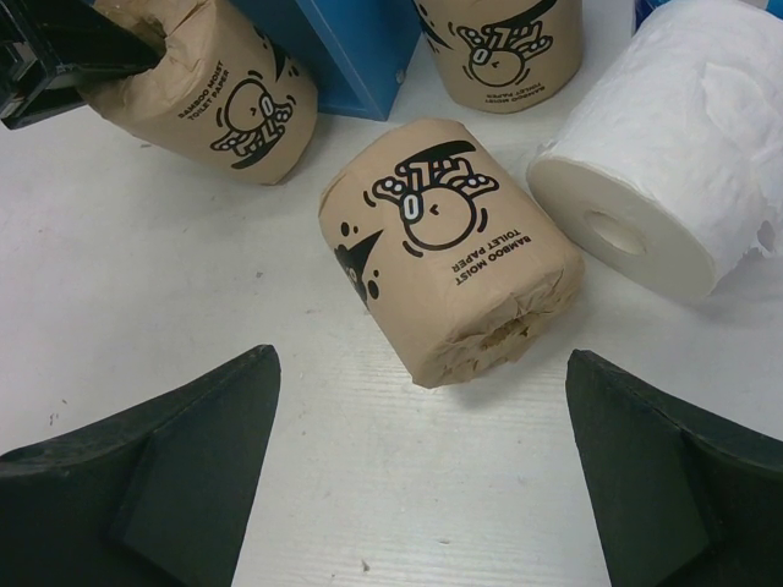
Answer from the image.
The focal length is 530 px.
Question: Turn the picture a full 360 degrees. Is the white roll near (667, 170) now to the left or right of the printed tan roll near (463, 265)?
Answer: right

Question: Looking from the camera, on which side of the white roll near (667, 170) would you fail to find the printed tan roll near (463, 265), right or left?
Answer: right

